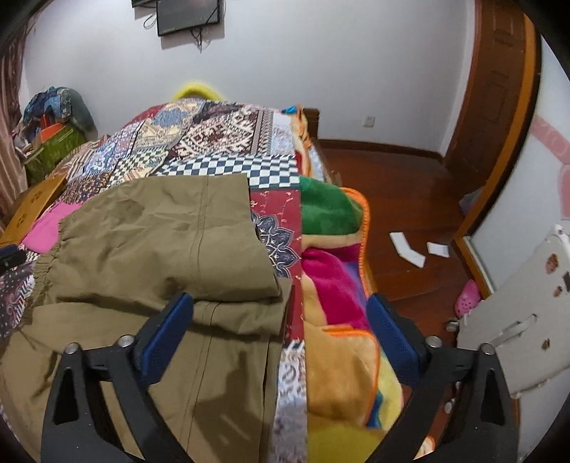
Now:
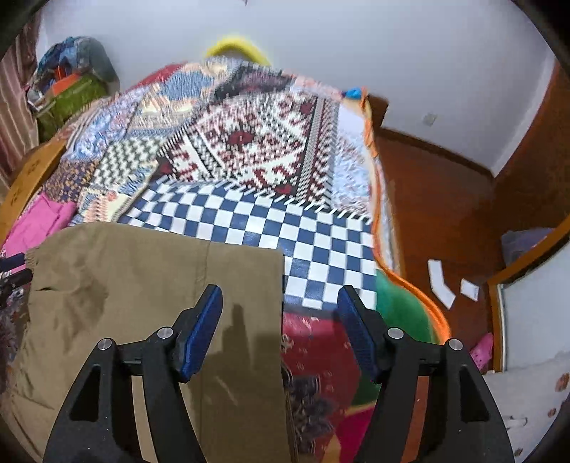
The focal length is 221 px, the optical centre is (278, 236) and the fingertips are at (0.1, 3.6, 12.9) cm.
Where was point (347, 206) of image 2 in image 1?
[280, 153]
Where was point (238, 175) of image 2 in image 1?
[217, 150]
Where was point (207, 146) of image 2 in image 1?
[196, 144]
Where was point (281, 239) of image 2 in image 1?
[244, 167]
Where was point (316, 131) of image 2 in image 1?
[259, 126]
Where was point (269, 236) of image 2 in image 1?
[237, 167]
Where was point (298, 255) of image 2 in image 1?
[253, 171]
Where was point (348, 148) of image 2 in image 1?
[279, 131]
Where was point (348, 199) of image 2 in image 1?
[280, 150]
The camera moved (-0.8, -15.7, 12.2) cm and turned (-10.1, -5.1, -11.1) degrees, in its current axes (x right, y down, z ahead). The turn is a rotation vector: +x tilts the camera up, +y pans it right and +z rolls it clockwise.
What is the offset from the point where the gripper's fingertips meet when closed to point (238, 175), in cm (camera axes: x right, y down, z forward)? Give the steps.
In image 1: (217, 150)
Lens distortion: too large to triangulate
Estimated depth ≈ 24.1 cm
Right of the camera ≈ -4.6 cm
Down from the camera ≈ -6.9 cm
From the fingertips = (right, down, depth) - fingertips = (-4.6, -6.9, 24.1) - (0.1, 3.6, 12.9) = (-4.7, -10.5, 11.2) cm
Is that point where the fingertips would close? no
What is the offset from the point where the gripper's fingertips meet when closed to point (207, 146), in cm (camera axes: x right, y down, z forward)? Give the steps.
In image 1: (196, 144)
Lens distortion: too large to triangulate
Estimated depth ≈ 28.1 cm
Right of the camera ≈ -9.9 cm
Down from the camera ≈ -12.6 cm
From the fingertips = (right, down, depth) - fingertips = (-9.9, -12.6, 28.1) - (0.1, 3.6, 12.9) = (-10.0, -16.2, 15.2) cm
Is that point where the fingertips would close? no
